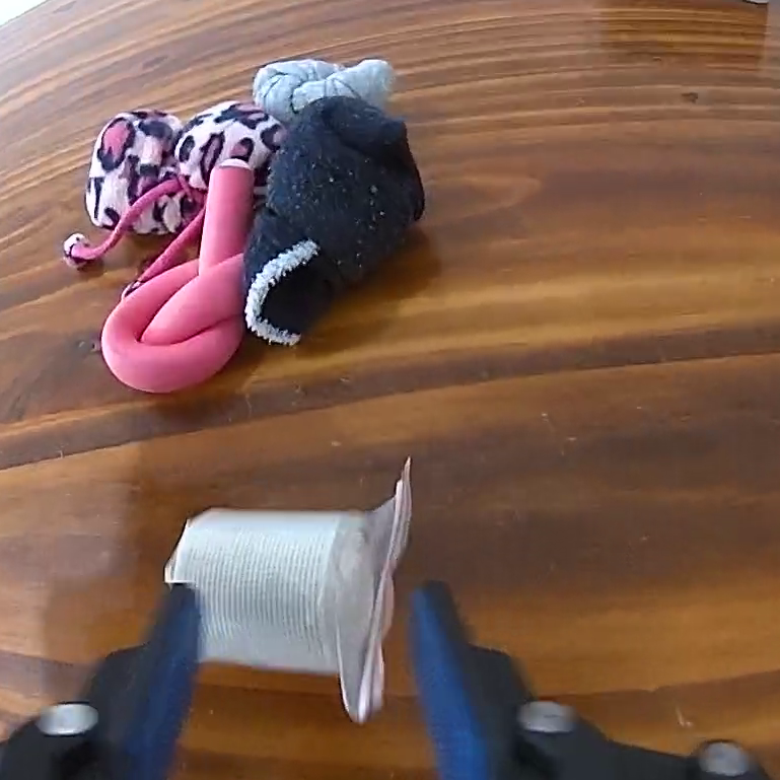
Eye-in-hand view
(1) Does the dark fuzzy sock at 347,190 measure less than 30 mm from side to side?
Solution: no
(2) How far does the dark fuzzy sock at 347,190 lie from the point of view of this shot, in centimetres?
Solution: roughly 16.9 cm
